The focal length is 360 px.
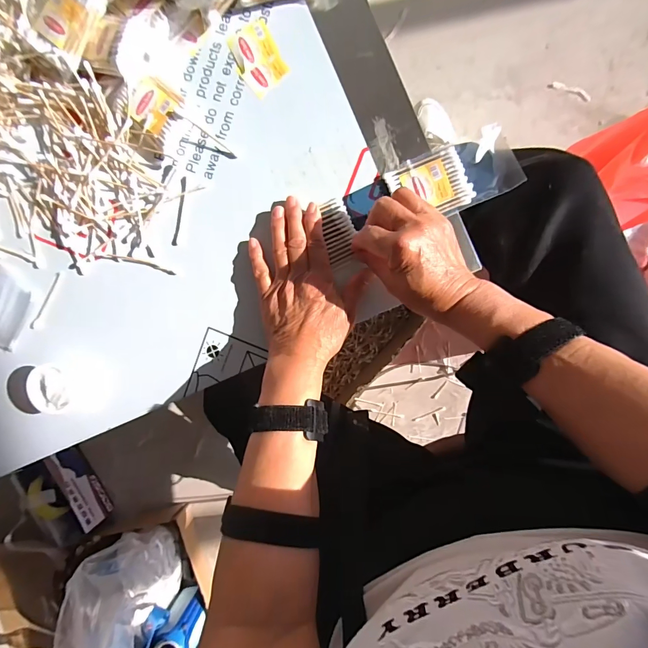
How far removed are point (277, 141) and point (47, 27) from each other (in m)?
0.238

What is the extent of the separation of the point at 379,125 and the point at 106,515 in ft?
3.319

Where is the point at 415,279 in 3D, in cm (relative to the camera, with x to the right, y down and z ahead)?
(7.6, -3.7, 30.3)

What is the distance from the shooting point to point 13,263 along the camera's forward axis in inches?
15.78

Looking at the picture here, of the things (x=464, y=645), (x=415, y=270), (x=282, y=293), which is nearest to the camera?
(x=464, y=645)

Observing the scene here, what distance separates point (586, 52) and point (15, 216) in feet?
3.518

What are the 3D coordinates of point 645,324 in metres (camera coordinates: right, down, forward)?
(0.277, 0.001, 0.312)

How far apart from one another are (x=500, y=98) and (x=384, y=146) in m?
0.611

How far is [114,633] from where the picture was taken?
2.379 ft

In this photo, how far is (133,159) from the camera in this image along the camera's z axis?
381 millimetres

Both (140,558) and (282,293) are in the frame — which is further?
(140,558)

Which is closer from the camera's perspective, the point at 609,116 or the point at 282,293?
the point at 282,293

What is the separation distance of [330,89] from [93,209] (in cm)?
27.8

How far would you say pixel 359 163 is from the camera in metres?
0.373

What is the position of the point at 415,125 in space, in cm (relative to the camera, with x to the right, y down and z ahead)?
(9.2, -19.9, 36.4)

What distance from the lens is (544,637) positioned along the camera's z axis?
0.145 metres

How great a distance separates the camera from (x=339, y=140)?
37.3cm

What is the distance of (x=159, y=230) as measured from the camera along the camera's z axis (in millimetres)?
386

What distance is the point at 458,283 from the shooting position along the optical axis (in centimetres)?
30.6

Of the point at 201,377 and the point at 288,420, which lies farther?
the point at 201,377

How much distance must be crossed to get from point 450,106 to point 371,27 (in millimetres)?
524

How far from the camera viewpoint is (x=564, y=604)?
150 mm

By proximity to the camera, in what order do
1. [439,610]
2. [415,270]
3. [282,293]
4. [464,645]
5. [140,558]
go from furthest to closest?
[140,558], [282,293], [415,270], [439,610], [464,645]
